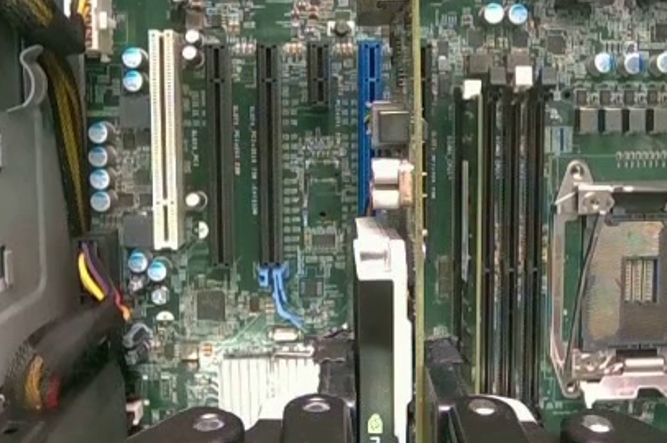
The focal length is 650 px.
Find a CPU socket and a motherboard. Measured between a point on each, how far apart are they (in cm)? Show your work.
CPU socket: pixel (639, 245), depth ≈ 27.3 cm
Motherboard: pixel (607, 81), depth ≈ 26.9 cm
Difference across the image ≈ 7.1 cm
Depth difference = 27.3 − 26.9 = 0.4 cm
Distance = √(difference across the image² + depth difference²) = √(7.1² + 0.4²) = 7.1 cm
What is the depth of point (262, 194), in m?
0.263
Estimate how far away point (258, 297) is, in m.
0.268
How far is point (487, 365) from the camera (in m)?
0.272
